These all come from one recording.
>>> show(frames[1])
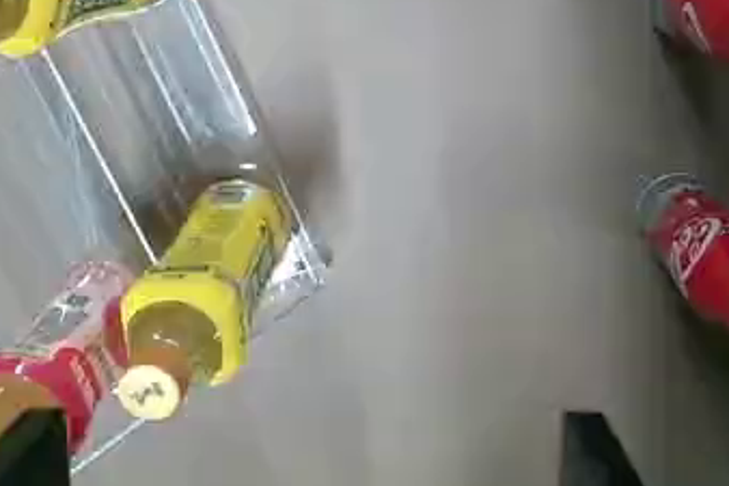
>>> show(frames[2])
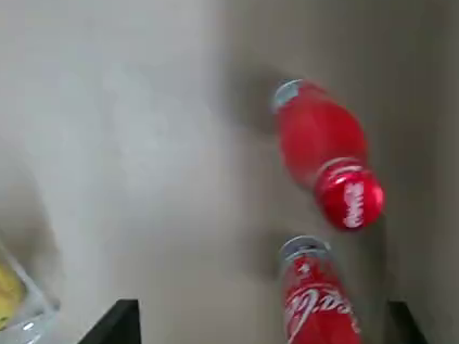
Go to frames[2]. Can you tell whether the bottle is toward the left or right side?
right

